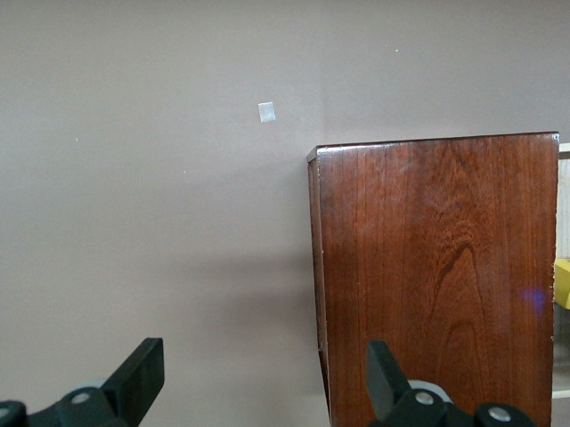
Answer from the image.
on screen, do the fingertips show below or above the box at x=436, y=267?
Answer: The fingertips appear below the box at x=436, y=267 in the camera image.
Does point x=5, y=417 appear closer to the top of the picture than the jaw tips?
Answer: No.
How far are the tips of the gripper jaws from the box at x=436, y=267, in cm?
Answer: 27 cm, roughly.
